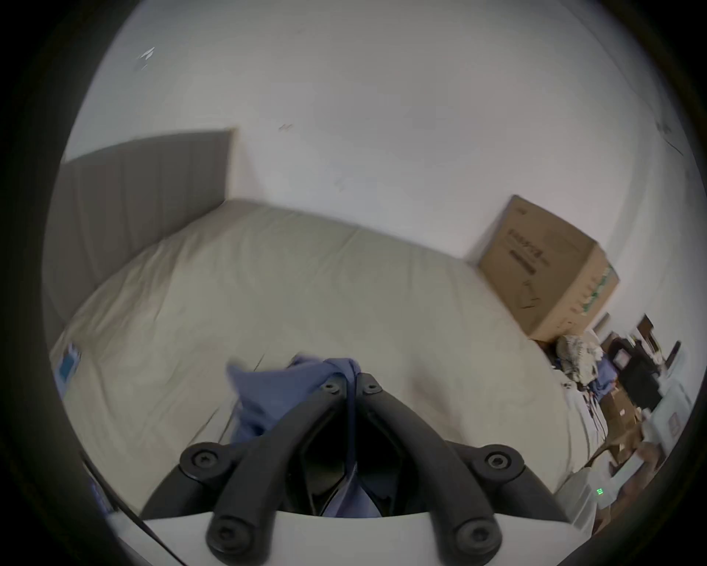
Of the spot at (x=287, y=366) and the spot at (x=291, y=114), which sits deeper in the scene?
spot at (x=291, y=114)
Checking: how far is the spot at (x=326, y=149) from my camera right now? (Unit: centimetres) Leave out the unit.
84.4
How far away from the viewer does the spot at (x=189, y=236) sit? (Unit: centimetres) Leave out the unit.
56.3
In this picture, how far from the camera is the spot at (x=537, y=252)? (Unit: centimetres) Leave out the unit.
71.0
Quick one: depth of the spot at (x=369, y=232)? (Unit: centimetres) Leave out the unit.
99.0
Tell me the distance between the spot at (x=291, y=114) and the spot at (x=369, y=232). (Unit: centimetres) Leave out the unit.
69.9
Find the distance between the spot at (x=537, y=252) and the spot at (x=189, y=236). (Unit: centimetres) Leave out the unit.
141.9
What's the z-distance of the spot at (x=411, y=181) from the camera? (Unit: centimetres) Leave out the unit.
92.1
